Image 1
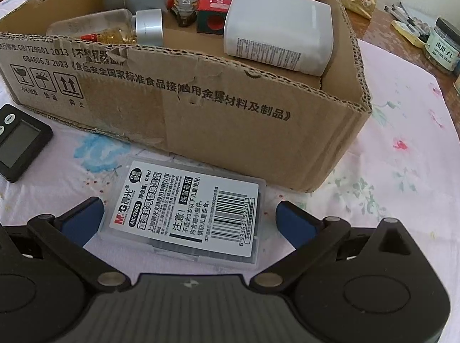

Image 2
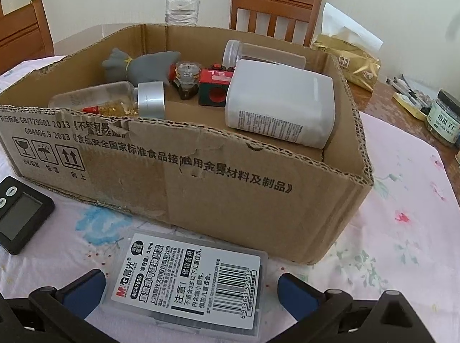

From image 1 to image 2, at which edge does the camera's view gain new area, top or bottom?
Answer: Top.
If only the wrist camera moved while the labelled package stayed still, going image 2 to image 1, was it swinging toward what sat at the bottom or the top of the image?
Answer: The bottom.
